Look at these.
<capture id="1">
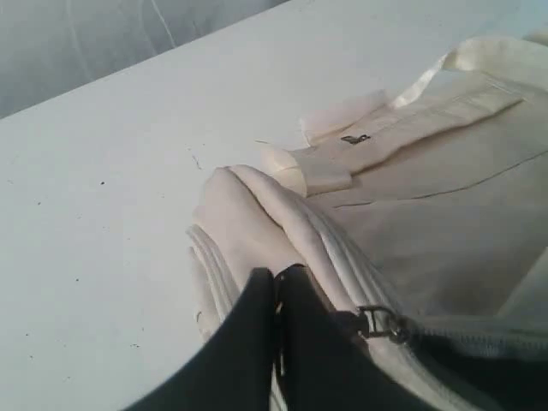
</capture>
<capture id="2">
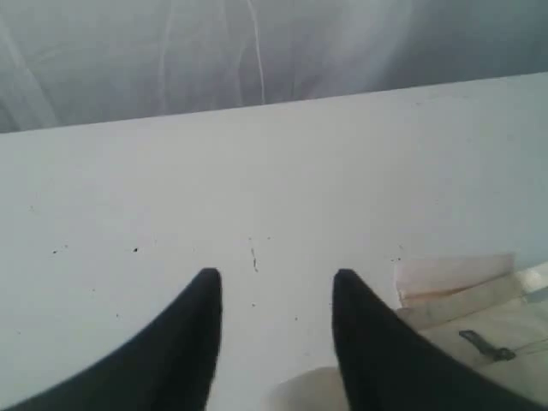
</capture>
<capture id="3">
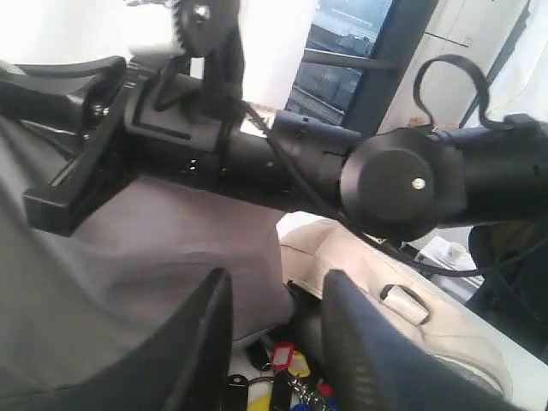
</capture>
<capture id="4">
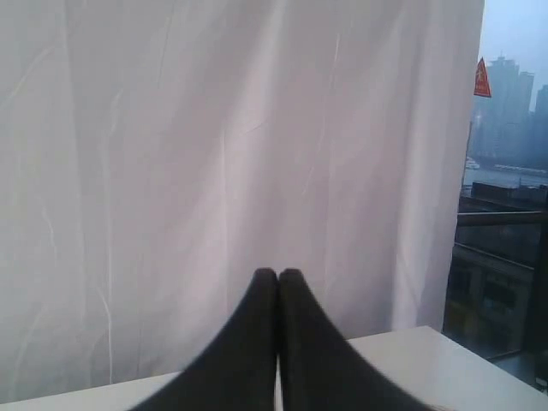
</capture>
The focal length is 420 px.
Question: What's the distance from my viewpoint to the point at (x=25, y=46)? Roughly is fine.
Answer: Along the camera's viewing axis, the point at (x=25, y=46) is 22 inches out.

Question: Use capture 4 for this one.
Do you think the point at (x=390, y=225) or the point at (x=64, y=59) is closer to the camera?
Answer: For the point at (x=390, y=225) versus the point at (x=64, y=59), closer to the camera is the point at (x=64, y=59).

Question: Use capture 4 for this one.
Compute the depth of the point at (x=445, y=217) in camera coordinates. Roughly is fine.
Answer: The camera is separated from the point at (x=445, y=217) by 40 inches.

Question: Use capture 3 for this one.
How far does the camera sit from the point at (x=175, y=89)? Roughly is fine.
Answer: The distance from the camera to the point at (x=175, y=89) is 9 inches.

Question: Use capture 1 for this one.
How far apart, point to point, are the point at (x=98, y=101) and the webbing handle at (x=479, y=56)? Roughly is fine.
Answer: The Euclidean distance from the point at (x=98, y=101) to the webbing handle at (x=479, y=56) measures 21 inches.

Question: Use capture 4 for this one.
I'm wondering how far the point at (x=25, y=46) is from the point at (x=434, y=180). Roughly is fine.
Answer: The real-world distance between the point at (x=434, y=180) and the point at (x=25, y=46) is approximately 32 inches.

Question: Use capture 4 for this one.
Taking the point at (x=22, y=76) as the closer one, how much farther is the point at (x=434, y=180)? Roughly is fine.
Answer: The depth of the point at (x=434, y=180) exceeds that of the point at (x=22, y=76) by 16 inches.

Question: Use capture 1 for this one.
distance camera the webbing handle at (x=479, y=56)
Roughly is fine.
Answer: Relative to the camera, the webbing handle at (x=479, y=56) sits at a depth of 18 inches.

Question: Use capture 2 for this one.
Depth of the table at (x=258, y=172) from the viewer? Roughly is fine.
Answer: The distance from the camera to the table at (x=258, y=172) is 21 inches.

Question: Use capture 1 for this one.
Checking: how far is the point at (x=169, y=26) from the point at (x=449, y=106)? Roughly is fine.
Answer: A straight line from the point at (x=169, y=26) to the point at (x=449, y=106) would be 19 inches long.

